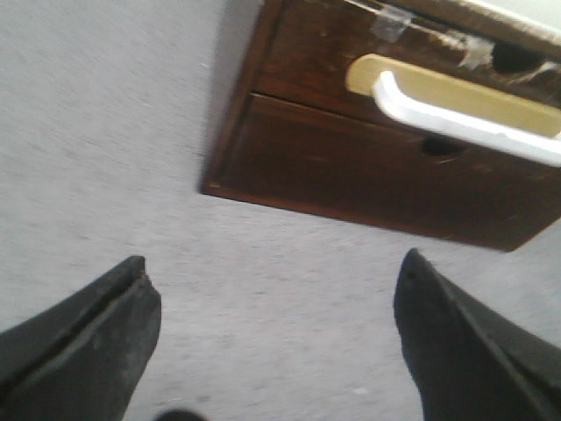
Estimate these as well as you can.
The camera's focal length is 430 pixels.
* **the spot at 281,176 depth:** 36 centimeters.
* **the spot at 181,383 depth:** 27 centimeters.
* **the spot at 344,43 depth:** 27 centimeters.
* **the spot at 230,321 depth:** 31 centimeters.
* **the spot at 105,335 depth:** 8 centimeters.
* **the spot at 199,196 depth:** 37 centimeters.
